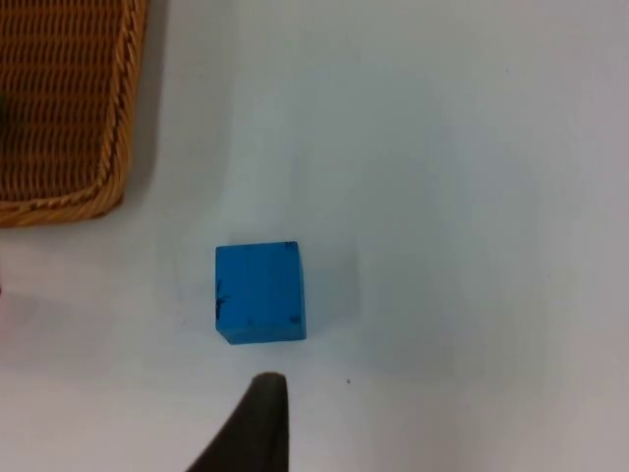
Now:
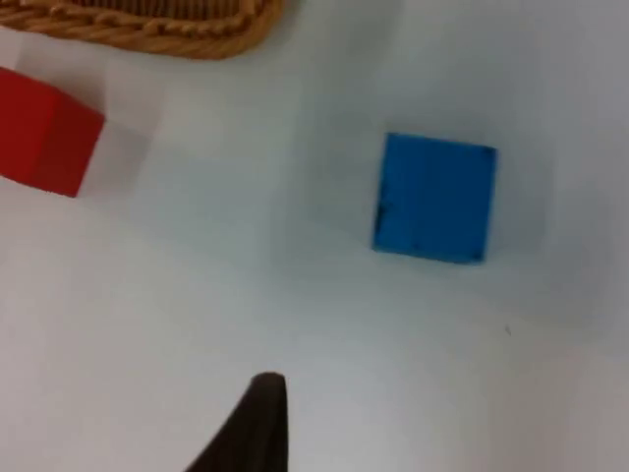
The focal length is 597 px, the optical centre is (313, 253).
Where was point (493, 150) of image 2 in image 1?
[294, 243]
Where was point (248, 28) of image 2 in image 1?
[97, 194]
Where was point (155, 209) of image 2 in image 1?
[48, 353]
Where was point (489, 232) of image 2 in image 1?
[318, 310]
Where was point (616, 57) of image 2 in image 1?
[379, 172]
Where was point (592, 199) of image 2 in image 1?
[386, 270]
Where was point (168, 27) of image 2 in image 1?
[38, 204]
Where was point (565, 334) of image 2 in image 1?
[392, 376]
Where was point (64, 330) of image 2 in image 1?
out of view
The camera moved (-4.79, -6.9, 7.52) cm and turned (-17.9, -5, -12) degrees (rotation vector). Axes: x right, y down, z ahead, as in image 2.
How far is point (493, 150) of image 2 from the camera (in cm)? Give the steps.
Same point in image 1: (294, 243)
Lens distortion: small
With the camera's turn undone = (294, 243) rotated by (17.9, 5, 12) degrees = (370, 52)
Disparity in x = 370 - 493 = -123 px
Pixels from centre = 370 - 313 = 57 px
Depth = (focal length * move right - pixels from centre * move ahead) / disparity = (597 * (-4.79) - 57 * 7.52) / (-123) = (-2859.63 - 428.64) / (-123) = -3288.27 / (-123) = 26.7 cm
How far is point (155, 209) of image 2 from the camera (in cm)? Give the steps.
Same point in image 1: (48, 353)
Lens distortion: small
With the camera's turn undone = (48, 353) rotated by (17.9, 5, 12) degrees = (111, 115)
Disparity in y = 115 - 209 = -94 px
Pixels from centre = 115 - 253 = -138 px
Depth = (focal length * move down - pixels from centre * move ahead) / disparity = (597 * (-6.9) - (-138) * 7.52) / (-94) = (-4119.3 - (-1037.76)) / (-94) = -3081.54 / (-94) = 32.8 cm
